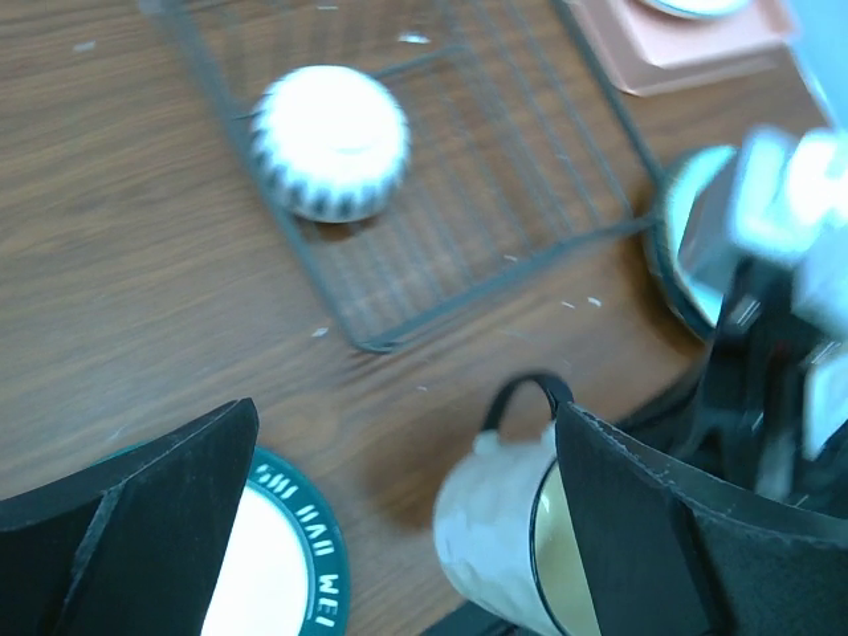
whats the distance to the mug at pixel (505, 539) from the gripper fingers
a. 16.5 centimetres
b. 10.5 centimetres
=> b.
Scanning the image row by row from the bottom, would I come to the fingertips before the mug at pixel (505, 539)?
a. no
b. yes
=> a.
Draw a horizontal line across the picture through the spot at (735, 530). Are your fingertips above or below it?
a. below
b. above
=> b.
